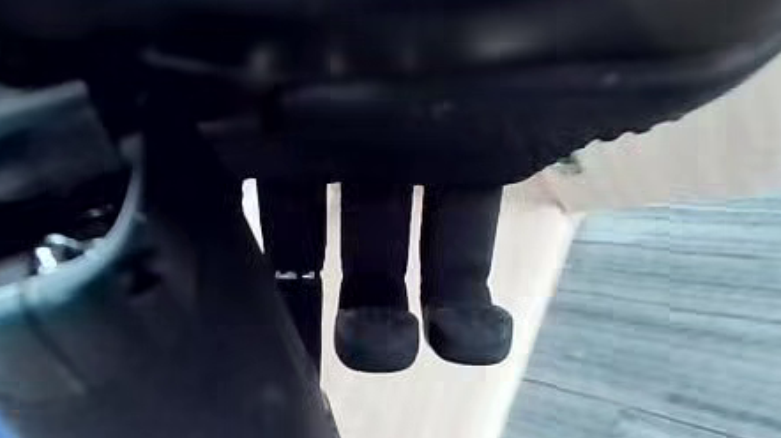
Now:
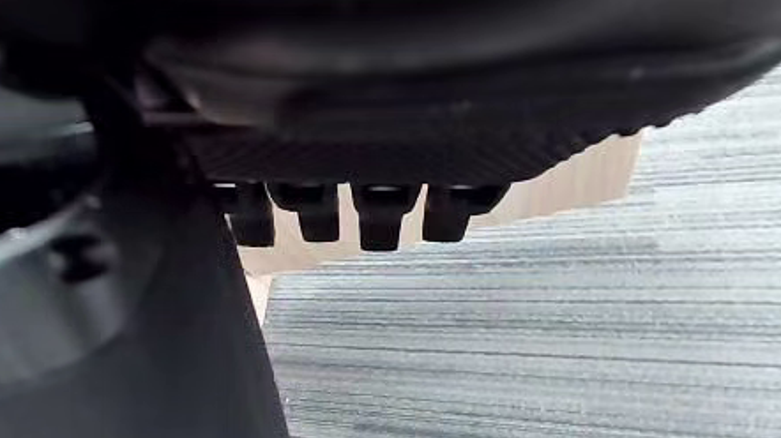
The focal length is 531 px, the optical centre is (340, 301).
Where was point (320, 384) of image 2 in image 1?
[624, 341]
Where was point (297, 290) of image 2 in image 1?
[612, 233]
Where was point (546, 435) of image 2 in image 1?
out of view
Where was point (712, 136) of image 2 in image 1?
out of view
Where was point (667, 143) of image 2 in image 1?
out of view
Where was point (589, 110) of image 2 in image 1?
on the gripper
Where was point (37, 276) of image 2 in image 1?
moved
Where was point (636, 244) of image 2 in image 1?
out of view
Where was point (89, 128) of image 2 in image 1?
moved
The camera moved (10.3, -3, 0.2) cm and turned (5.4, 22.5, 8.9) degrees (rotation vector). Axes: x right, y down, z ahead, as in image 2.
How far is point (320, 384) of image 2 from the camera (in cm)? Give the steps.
Same point in image 1: (624, 341)
Lens distortion: small
With the camera's turn undone = (624, 341) rotated by (-5.4, -22.5, -8.9) degrees = (400, 360)
Disparity in x = 400 - 320 = 80 px
Pixels from centre = 400 - 340 = 60 px
Depth = (focal length × move right - pixels from centre × move ahead) / disparity = (531 × 10.3 - 60 × 0.2) / 80 = (5469.3 - 12) / 80 = 5457.3 / 80 = 68.2 cm
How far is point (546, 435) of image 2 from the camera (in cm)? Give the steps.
Same point in image 1: out of view, so can't triangulate
Depth by eye ≈ 57.3 cm
